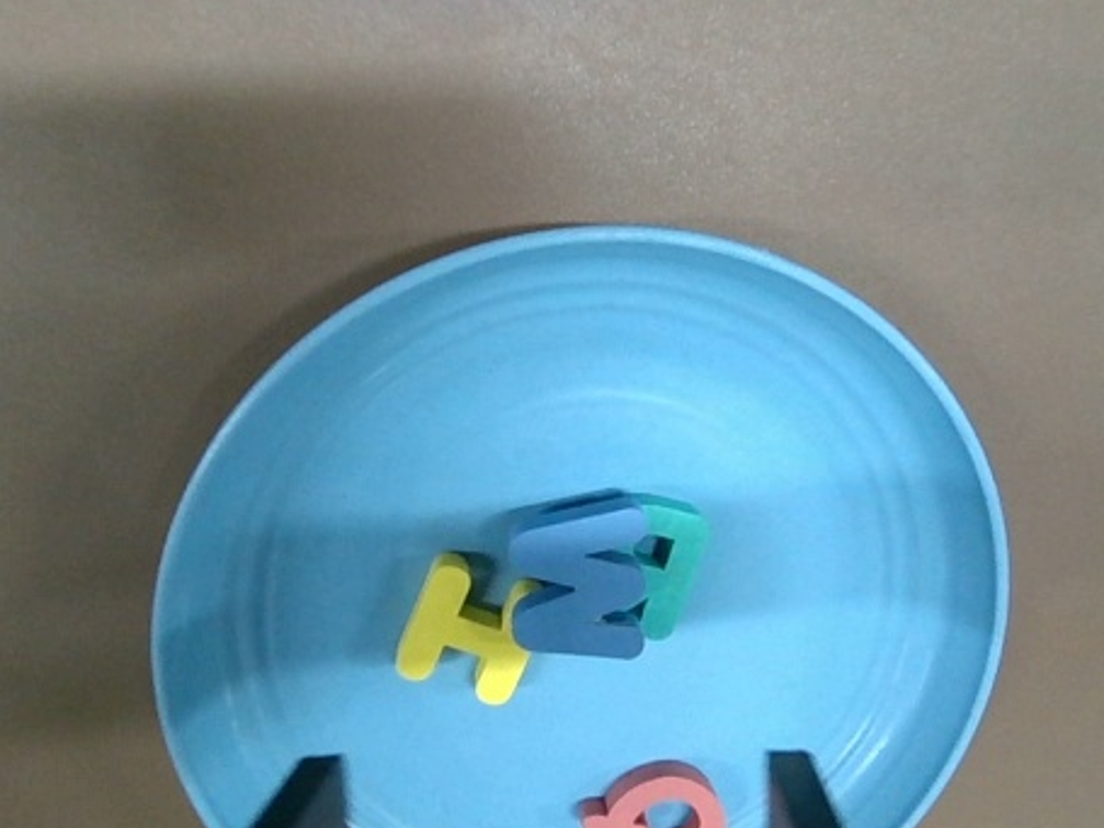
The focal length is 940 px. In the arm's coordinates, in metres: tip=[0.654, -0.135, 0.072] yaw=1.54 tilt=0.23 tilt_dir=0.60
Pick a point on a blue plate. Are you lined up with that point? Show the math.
Blue plate: at (547, 365)
Where the gripper would land: (534, 622)
Offset right in the image: about 0.005 m
Offset up in the image: about 0.059 m
Image right, in the arm's axes = (cos(yaw), sin(yaw)) = (cos(1.54), sin(1.54)) = (0.031, 1.000)
Image up, in the arm's axes = (-sin(yaw), cos(yaw)) = (-1.000, 0.031)
Move = offset right * image right + offset up * image up = 0.005 * (0.031, 1.000) + 0.059 * (-1.000, 0.031) = (-0.059, 0.007) m
New position = tip + move = (0.654, -0.135) + (-0.059, 0.007) = (0.595, -0.128) m
Distance to move = sqrt((-0.059)^2 + 0.007^2) = 0.059 m
Lined up (within 0.02 m)? 0.059 >= 0.02, so no
